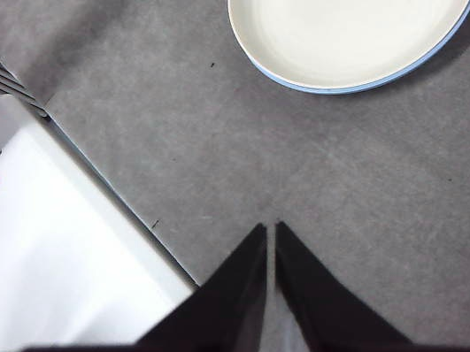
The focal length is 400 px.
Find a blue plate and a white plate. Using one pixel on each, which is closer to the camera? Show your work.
Blue plate: at (368, 86), depth ≈ 29.4 cm
White plate: at (355, 3), depth ≈ 34.3 cm
Depths: 29.4 < 34.3
Closer to the camera: blue plate
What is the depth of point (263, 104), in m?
0.354
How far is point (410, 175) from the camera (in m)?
0.285
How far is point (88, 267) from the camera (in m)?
0.357
